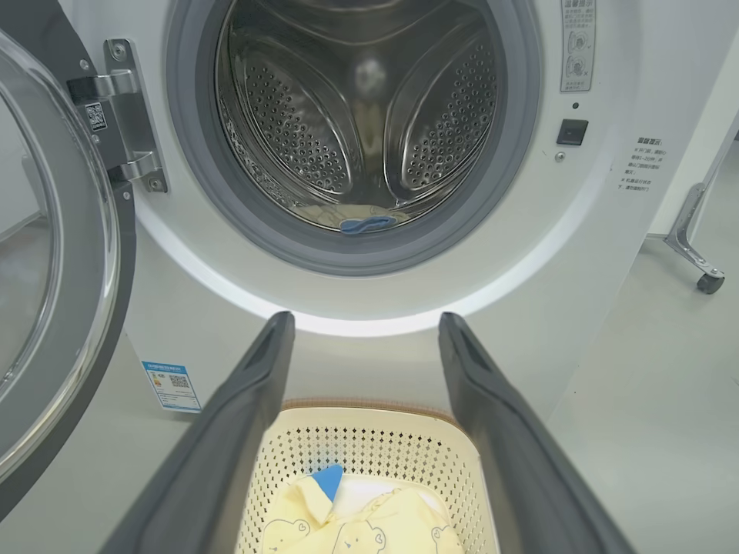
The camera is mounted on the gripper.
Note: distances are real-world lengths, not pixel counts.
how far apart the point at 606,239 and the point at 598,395 About 44.8cm, straight-line.
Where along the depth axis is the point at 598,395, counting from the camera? The point at 598,395 sits about 68.8cm away.
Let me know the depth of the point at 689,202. It's 103.1cm away.
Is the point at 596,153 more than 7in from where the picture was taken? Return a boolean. True
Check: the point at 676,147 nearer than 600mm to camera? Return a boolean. True
